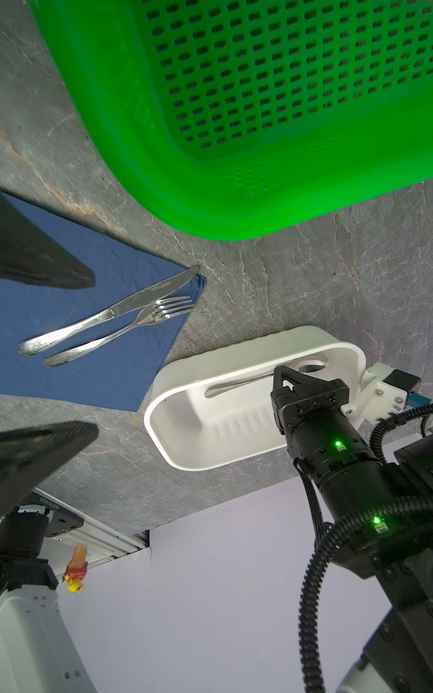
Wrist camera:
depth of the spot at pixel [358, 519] Approximately 6.5 in.
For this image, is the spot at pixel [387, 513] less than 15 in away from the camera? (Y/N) Y
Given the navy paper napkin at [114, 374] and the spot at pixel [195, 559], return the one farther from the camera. That would be the spot at pixel [195, 559].
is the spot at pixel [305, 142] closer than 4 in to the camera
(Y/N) N
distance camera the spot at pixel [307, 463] Depth: 8.7 in.
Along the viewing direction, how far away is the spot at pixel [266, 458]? That's 19.2 in.
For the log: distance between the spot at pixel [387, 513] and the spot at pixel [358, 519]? Approximately 0.7 in.
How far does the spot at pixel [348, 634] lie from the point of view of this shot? The depth is 16.6 in.
